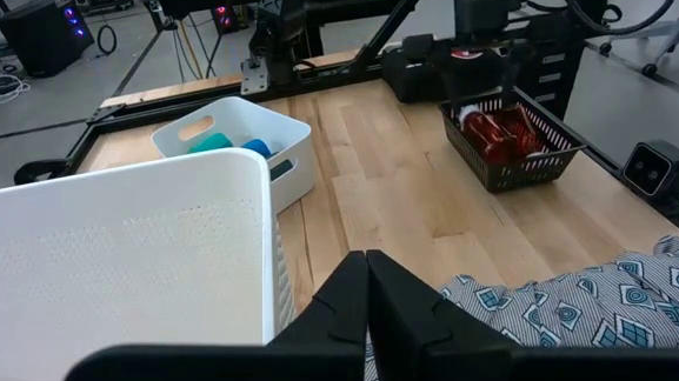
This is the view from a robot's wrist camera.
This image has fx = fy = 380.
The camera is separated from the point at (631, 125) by 2116 mm.
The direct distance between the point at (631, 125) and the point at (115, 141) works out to 2485 mm.
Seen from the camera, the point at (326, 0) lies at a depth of 1045 mm.
